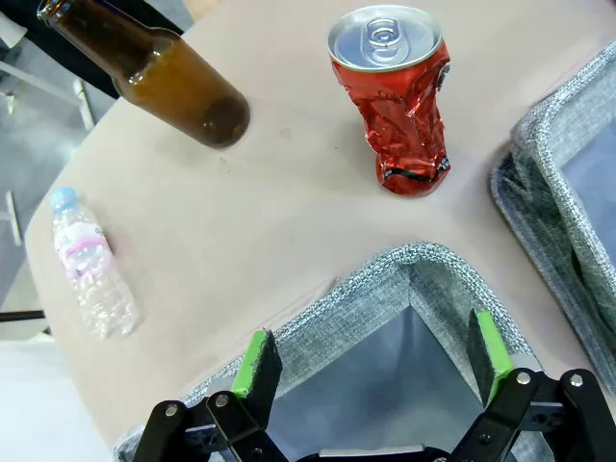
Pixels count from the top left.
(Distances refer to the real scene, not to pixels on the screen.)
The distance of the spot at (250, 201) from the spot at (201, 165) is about 6.2 cm.
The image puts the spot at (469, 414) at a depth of 20.2 cm.
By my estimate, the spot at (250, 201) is 27.7 cm from the camera.
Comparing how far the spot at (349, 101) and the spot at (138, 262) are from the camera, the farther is the spot at (138, 262).
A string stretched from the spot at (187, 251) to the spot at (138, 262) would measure 6.1 cm.
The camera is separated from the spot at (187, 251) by 29.1 cm.
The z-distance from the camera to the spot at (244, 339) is 26.7 cm.
